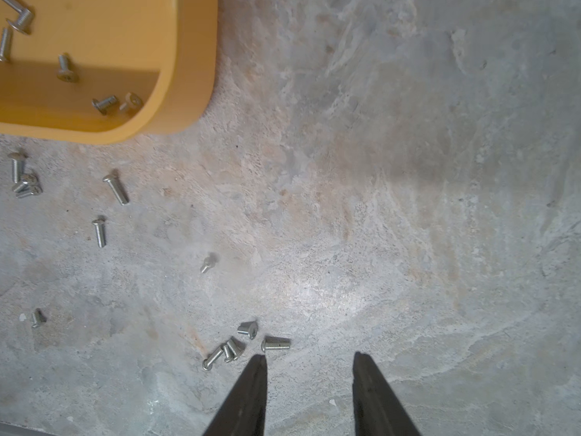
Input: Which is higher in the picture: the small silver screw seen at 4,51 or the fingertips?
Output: the small silver screw seen at 4,51
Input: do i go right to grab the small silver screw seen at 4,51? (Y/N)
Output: N
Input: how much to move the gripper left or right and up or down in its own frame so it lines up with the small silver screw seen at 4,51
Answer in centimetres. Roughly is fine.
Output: left: 23 / up: 10
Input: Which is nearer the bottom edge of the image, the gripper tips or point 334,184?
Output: the gripper tips
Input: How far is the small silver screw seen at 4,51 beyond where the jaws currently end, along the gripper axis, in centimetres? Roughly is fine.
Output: 17
